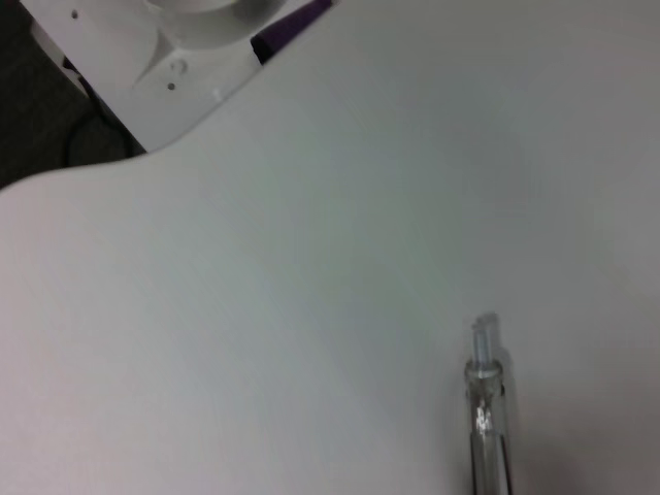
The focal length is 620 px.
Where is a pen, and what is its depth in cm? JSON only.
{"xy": [491, 402], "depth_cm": 19.0}
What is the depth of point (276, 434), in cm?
19.6
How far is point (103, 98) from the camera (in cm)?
72.7
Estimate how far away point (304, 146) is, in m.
0.199
